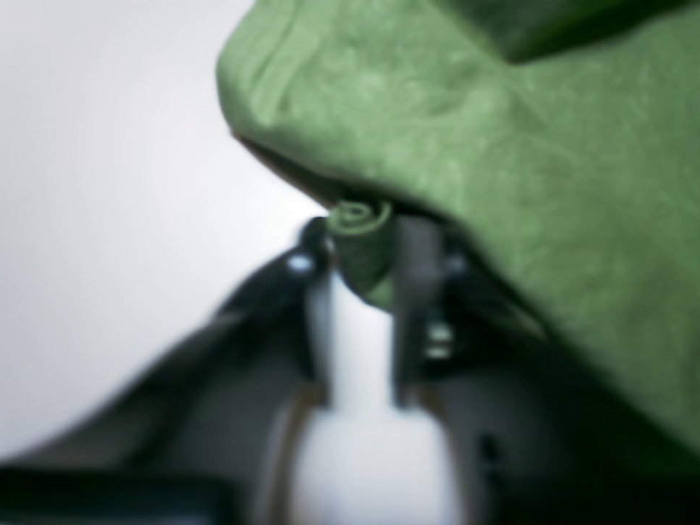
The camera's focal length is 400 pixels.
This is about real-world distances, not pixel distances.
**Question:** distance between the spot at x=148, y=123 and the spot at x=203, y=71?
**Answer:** 0.026 m

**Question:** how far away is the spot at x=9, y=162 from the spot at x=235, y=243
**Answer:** 0.086 m

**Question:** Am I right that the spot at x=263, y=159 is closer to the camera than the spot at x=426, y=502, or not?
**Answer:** no

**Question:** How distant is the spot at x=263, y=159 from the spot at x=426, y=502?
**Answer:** 0.107 m

